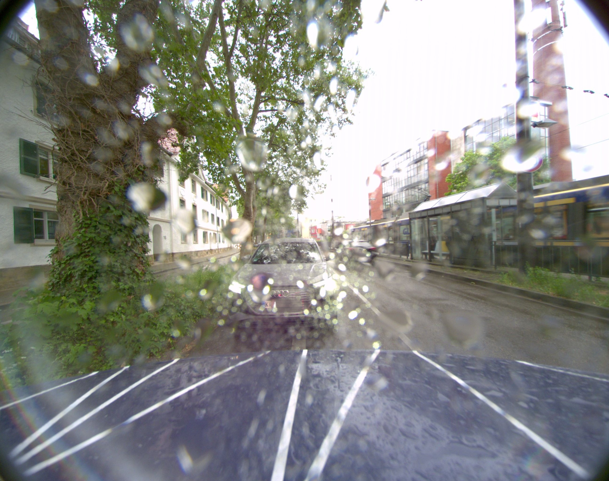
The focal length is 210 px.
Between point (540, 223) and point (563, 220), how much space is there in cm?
63

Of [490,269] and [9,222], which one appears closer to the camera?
[490,269]

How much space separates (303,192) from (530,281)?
1533cm

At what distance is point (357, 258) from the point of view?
1034 cm

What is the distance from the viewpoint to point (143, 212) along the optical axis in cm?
362

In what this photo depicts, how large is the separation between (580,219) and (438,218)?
5.00 meters

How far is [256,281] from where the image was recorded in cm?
356

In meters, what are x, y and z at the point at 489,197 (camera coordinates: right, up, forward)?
(6.61, 1.62, 7.71)

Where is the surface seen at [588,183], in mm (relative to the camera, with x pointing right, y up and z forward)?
(9361, 1958, 7085)

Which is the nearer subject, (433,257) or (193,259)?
(433,257)

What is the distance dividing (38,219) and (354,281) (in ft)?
49.0

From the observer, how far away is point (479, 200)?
804 cm

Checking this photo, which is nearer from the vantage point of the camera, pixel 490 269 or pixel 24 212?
pixel 490 269

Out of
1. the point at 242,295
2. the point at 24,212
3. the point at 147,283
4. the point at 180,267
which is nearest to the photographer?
the point at 242,295

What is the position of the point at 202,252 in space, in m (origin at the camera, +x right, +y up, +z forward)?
(-13.14, -1.28, 27.33)

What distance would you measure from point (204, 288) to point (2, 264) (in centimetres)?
905

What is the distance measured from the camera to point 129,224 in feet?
10.7

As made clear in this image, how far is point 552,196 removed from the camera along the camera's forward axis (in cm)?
798

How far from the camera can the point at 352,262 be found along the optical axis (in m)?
10.3

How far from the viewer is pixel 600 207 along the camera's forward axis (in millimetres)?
8117

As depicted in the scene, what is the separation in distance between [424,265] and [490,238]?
2868mm

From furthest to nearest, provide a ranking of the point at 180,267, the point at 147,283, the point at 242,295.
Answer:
the point at 180,267 → the point at 147,283 → the point at 242,295

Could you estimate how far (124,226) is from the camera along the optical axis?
10.4ft
